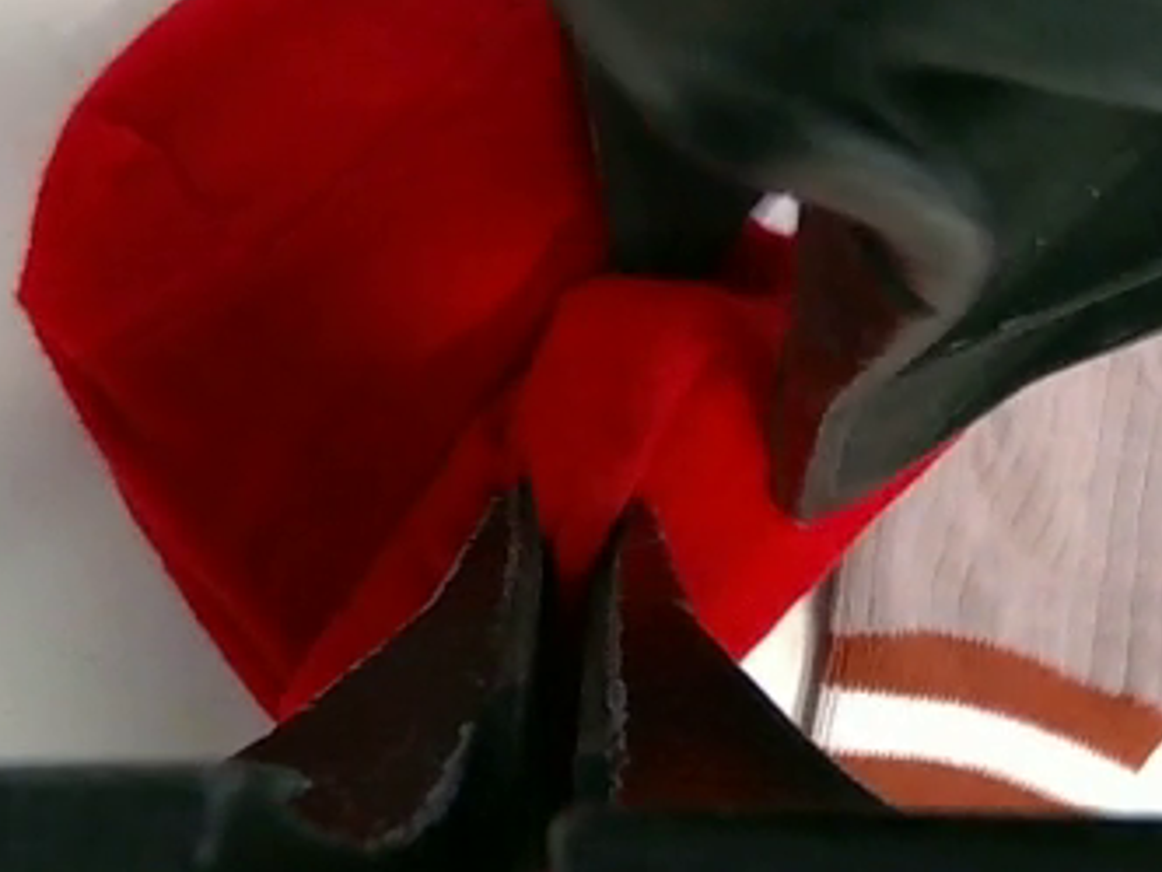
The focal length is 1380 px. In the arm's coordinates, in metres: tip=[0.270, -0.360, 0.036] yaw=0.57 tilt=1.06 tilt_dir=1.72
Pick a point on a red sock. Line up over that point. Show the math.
Red sock: at (281, 271)
Where the gripper would land: (473, 514)
Error right in the picture ≈ -0.030 m
Error up in the picture ≈ 0.027 m
Picture right, in the arm's axes = (cos(yaw), sin(yaw)) = (cos(0.57), sin(0.57)) = (0.842, 0.540)
Picture up, in the arm's axes = (-sin(yaw), cos(yaw)) = (-0.540, 0.842)
Move = error right * picture right + error up * picture up = -0.030 * (0.842, 0.540) + 0.027 * (-0.540, 0.842) = (-0.040, 0.007) m
New position = tip + move = (0.270, -0.360) + (-0.040, 0.007) = (0.230, -0.353) m
Length of the move = sqrt((-0.040)^2 + 0.007^2) = 0.041 m
Lined up already (within 0.02 m)? 0.041 >= 0.02, so no
